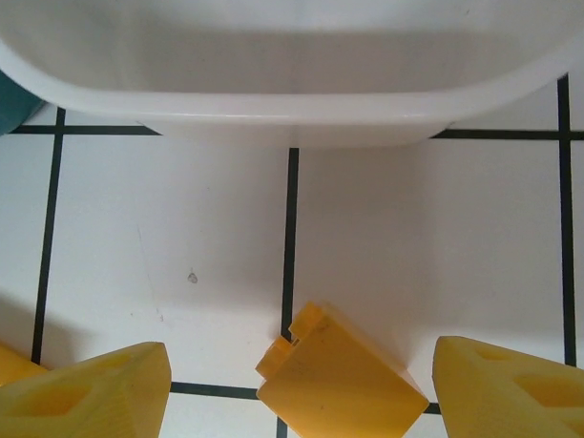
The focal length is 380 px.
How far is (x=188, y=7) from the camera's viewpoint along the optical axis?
0.502 feet

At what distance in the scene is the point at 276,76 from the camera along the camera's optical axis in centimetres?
14.7

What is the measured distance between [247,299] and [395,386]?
0.197 feet

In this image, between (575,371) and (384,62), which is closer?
(575,371)

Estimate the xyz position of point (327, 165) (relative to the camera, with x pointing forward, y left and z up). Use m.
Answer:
(0.145, -0.014, 0.020)

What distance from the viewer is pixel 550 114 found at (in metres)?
0.139

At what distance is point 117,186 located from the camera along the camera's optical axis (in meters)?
0.152

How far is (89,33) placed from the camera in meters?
0.132

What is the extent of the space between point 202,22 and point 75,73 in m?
0.060

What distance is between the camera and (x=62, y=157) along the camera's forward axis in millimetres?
156

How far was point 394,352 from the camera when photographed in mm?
136

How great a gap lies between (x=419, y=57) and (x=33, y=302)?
0.181 m

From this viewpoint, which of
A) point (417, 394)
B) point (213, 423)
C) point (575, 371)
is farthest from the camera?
point (213, 423)

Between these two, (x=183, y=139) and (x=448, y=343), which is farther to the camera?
(x=183, y=139)

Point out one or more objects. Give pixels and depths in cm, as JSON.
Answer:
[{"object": "white tub", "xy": [291, 112], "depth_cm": 8.2}, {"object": "yellow-orange wedge brick", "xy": [337, 377], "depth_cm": 11.4}]

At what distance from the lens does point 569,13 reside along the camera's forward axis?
0.085m

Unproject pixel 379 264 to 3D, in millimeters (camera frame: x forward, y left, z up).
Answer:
(139, -32, -17)

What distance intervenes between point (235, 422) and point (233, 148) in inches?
4.09
